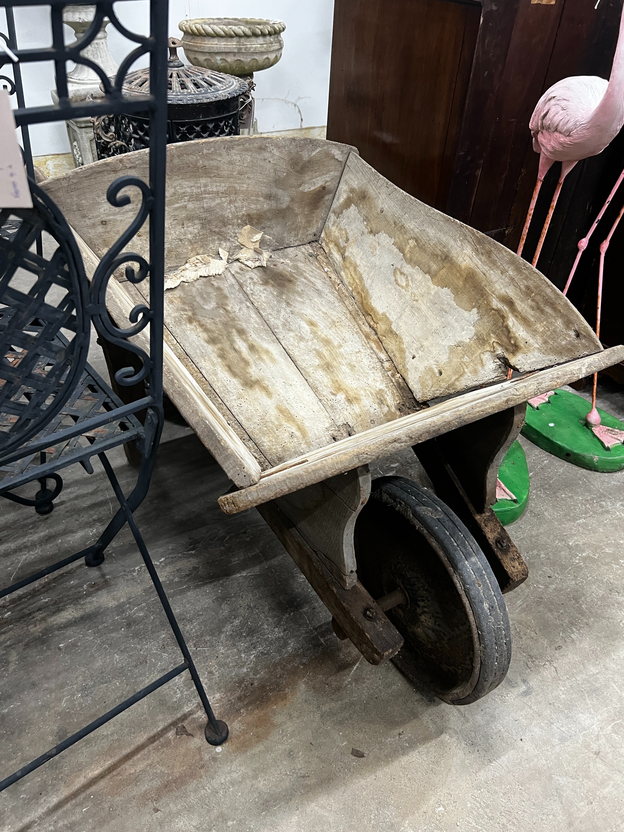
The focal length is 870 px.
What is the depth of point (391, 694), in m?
1.714
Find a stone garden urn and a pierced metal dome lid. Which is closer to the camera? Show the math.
Stone garden urn: pixel (234, 50), depth: about 298.5 cm
Pierced metal dome lid: pixel (186, 81), depth: about 228.8 cm
Depths: 228.8 < 298.5
Closer to the camera: pierced metal dome lid
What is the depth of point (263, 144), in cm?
201.1
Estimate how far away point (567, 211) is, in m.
2.307
